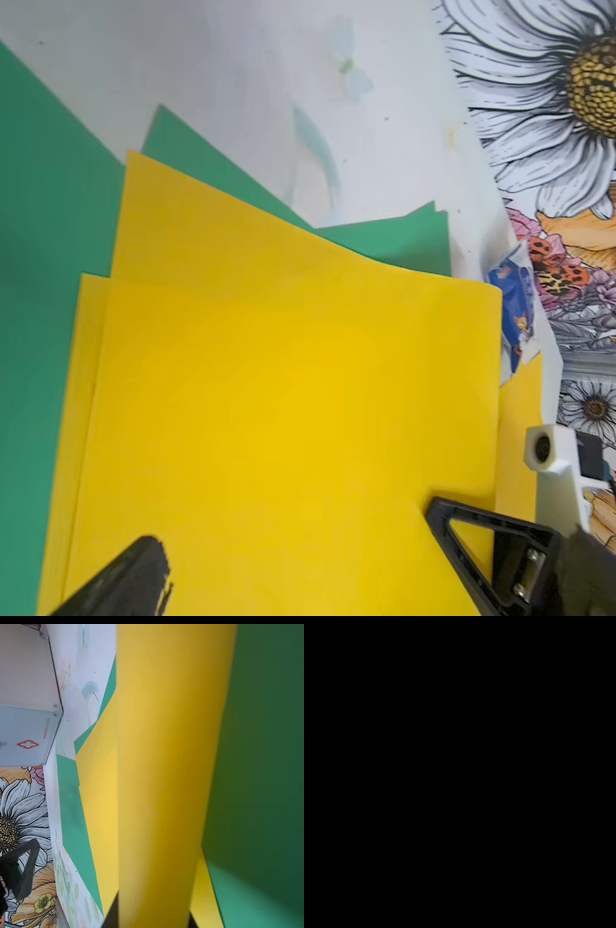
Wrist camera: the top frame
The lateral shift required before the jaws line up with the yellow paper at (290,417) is 1.6 in left.
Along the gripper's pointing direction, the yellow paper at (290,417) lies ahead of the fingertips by 4.2 in.
